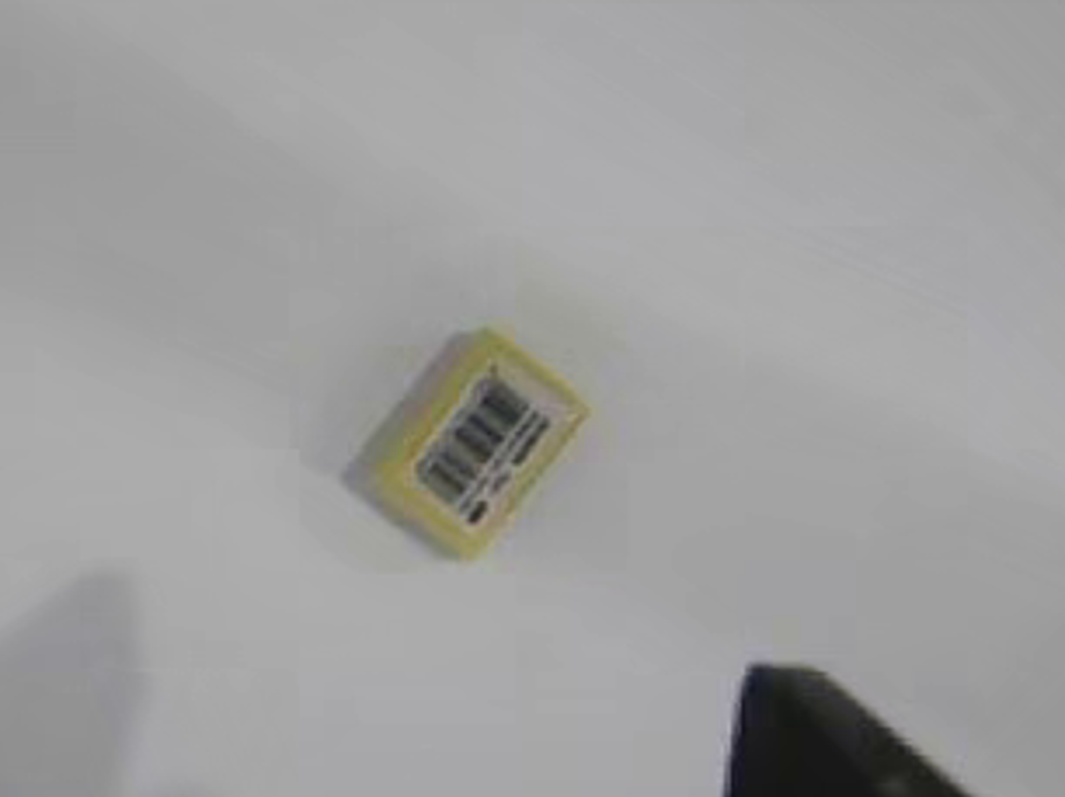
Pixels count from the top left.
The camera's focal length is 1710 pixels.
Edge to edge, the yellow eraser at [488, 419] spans 3.2 centimetres.
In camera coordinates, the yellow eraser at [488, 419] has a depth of 26.4 centimetres.
